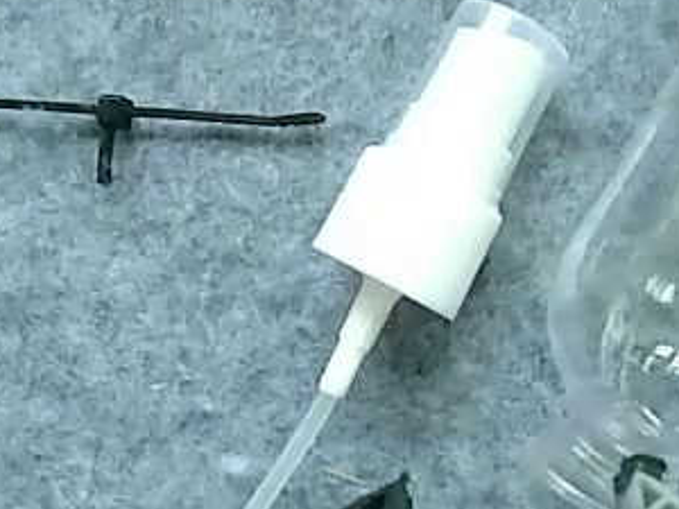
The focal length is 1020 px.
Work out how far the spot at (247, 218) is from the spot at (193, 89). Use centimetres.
2.3 cm.
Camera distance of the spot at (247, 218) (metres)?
0.169 m.
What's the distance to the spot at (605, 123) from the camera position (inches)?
6.0 in.
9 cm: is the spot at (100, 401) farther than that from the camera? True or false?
True.
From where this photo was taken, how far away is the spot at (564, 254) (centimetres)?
15.3 cm.
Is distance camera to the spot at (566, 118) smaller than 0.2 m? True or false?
True.
